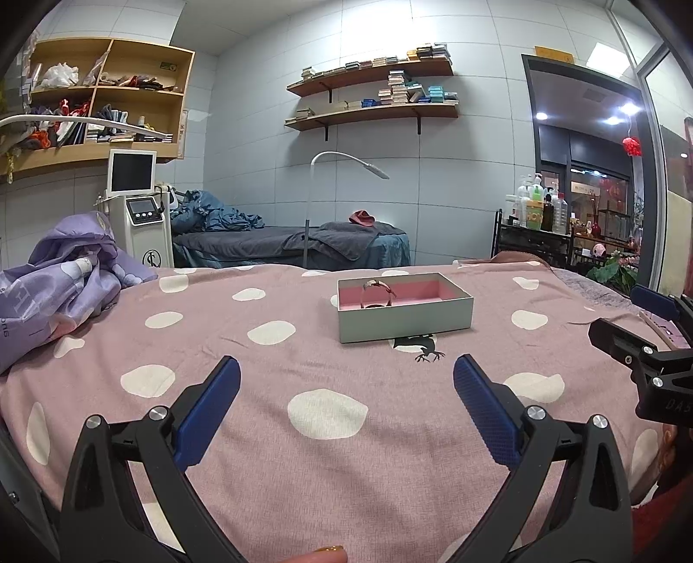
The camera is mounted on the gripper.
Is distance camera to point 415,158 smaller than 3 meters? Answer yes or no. yes
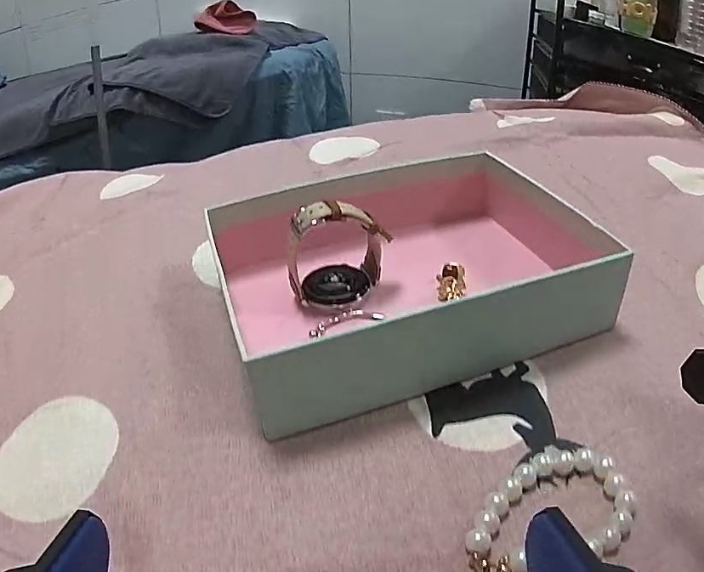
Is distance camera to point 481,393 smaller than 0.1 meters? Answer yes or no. no
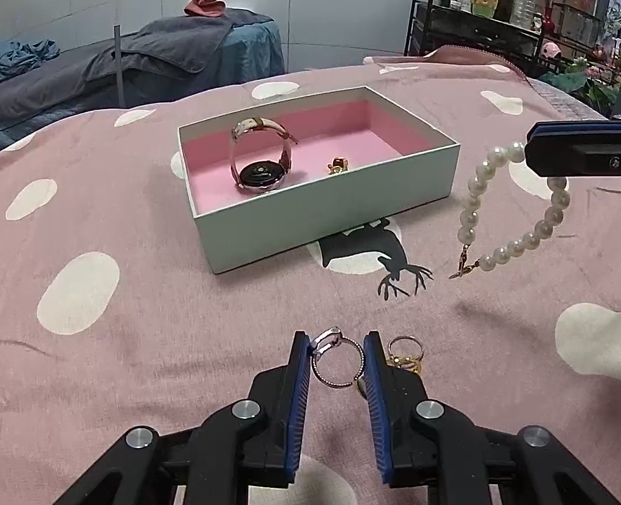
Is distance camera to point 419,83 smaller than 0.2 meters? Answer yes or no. no
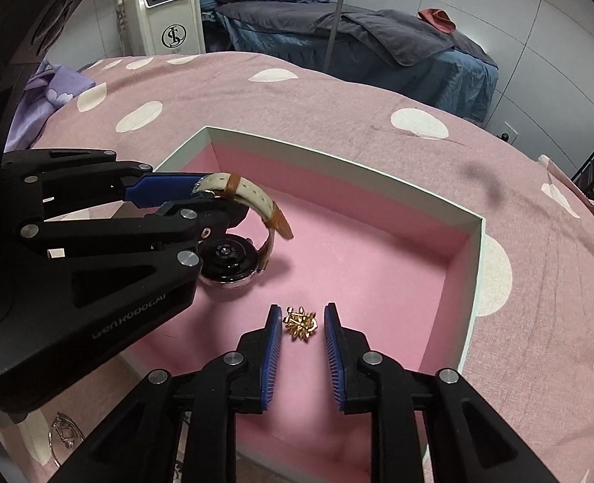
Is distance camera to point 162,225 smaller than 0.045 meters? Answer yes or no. no
